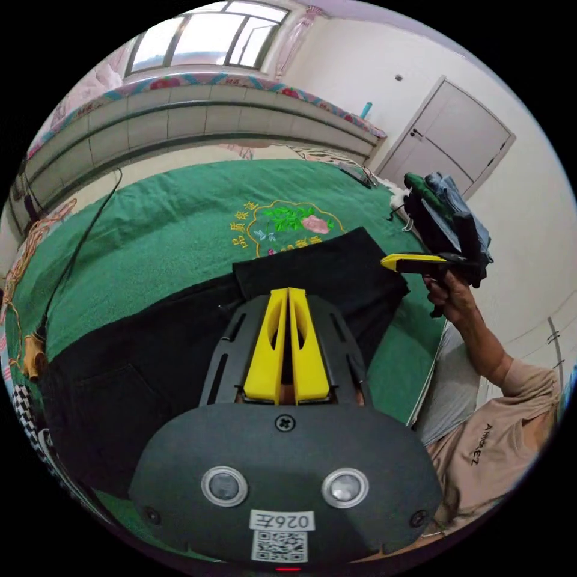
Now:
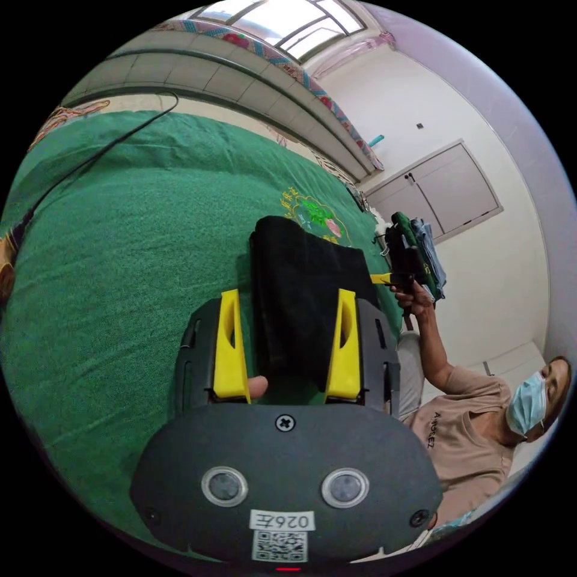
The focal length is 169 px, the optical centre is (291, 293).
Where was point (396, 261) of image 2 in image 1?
[426, 232]
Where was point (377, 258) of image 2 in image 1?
[396, 237]
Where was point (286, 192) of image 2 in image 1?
[240, 211]
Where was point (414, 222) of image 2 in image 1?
[429, 178]
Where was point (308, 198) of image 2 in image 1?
[274, 203]
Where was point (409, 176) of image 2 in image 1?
[415, 132]
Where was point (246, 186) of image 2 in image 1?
[188, 229]
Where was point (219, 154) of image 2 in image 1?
[159, 210]
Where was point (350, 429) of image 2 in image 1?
on the gripper
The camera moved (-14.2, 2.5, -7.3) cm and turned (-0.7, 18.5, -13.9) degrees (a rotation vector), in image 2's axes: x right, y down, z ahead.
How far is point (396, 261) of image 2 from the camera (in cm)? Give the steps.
Match in image 1: (426, 232)
Lens distortion: too large to triangulate
Estimated depth: about 75.2 cm
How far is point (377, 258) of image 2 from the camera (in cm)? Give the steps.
Match in image 1: (396, 237)
Lens distortion: too large to triangulate
Estimated depth: about 65.4 cm
